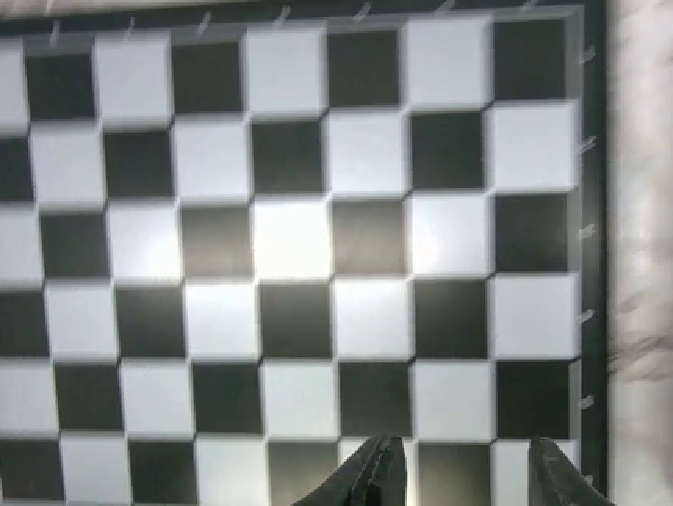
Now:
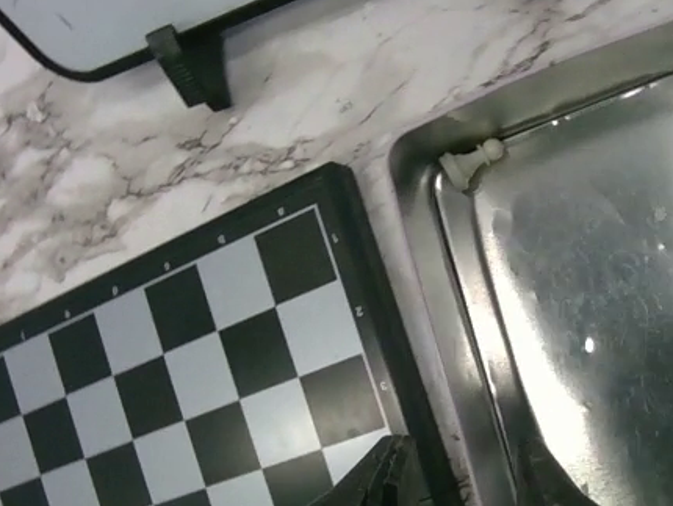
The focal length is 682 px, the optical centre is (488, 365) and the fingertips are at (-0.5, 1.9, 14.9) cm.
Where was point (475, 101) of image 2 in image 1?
out of view
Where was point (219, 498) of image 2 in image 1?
[346, 297]
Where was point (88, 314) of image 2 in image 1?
[236, 33]
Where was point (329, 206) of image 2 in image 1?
[592, 14]
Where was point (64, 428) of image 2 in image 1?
[158, 160]
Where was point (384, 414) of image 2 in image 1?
[577, 260]
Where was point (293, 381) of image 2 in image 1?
[482, 193]
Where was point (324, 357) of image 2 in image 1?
[531, 180]
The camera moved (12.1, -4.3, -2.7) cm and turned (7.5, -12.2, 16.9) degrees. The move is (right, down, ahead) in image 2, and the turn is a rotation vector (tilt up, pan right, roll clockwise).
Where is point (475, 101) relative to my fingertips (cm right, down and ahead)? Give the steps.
Match in image 1: out of view, so can't triangulate
Estimated depth ≈ 24.7 cm
Right of the camera = (x - centre x) * depth / focal length = (475 - 488) * 24.7 / 682 = -0.5 cm
Down from the camera = (y - centre y) * depth / focal length = (101 - 365) * 24.7 / 682 = -9.6 cm
Offset = (right, down, depth) - fingertips = (-0.5, -9.6, 24.7) - (-0.5, 1.9, 14.9) = (0.0, -11.5, 9.8) cm
Between the fingers? no
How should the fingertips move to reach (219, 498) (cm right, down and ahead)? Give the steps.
Match in image 1: (346, 297)
Lens distortion: small
Without the rotation = (346, 297) rotated by (-7.5, 12.2, -16.9) degrees = (491, 408)
Disparity in x = 491 - 219 = 272 px
Pixels from centre = 491 - 488 = 3 px
Depth = (focal length * move right - pixels from centre * move ahead) / disparity = (682 * 12.1 - 3 * (-2.7)) / 272 = (8252.2 - (-8.1)) / 272 = 8260.3 / 272 = 30.4 cm
Right of the camera = (x - centre x) * depth / focal length = (219 - 488) * 30.4 / 682 = -12.0 cm
Down from the camera = (y - centre y) * depth / focal length = (498 - 365) * 30.4 / 682 = 5.9 cm
Offset = (right, down, depth) - fingertips = (-12.0, 5.9, 30.4) - (-0.5, 1.9, 14.9) = (-11.5, 4.0, 15.5) cm
Between the fingers? no
